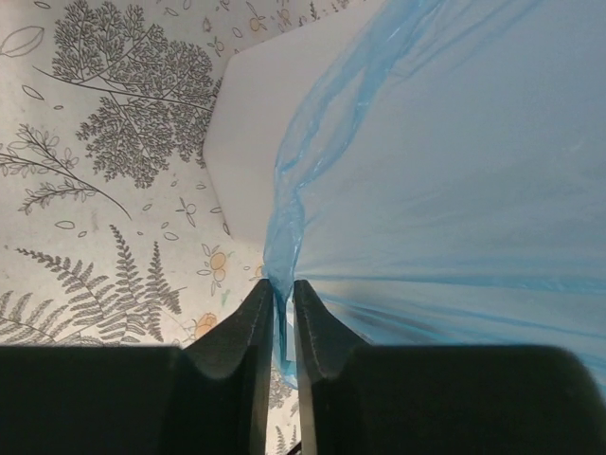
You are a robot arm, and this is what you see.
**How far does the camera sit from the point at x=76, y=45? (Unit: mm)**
It's 181mm away.

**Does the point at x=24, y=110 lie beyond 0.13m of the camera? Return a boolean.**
true

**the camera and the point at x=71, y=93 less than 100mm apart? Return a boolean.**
false

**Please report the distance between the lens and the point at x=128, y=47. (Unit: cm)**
It's roughly 20.0cm from the lens.

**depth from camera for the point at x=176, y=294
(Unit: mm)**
The depth is 242mm.

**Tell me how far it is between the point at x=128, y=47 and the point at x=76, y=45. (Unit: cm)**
The distance is about 2.6cm.

